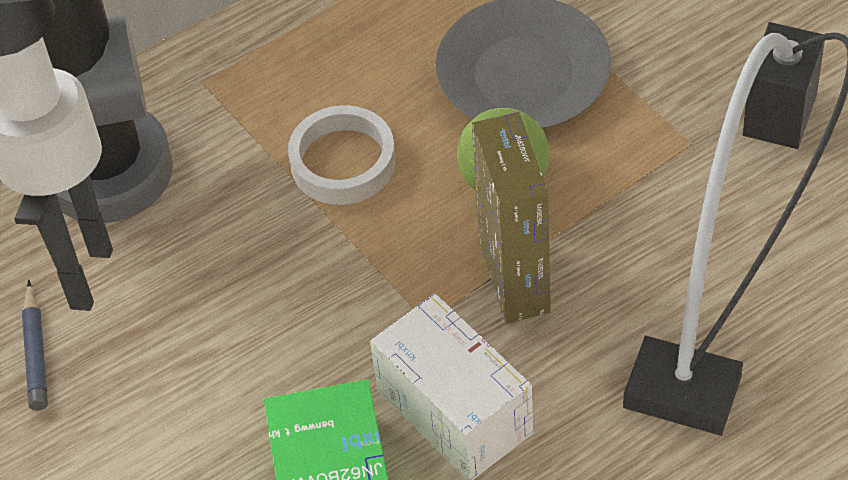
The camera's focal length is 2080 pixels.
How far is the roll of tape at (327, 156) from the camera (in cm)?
186.0
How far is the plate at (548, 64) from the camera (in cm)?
192.5
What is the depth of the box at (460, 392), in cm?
170.7
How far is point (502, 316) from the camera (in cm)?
178.3
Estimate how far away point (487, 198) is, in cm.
170.1
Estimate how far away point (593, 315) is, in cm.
177.8
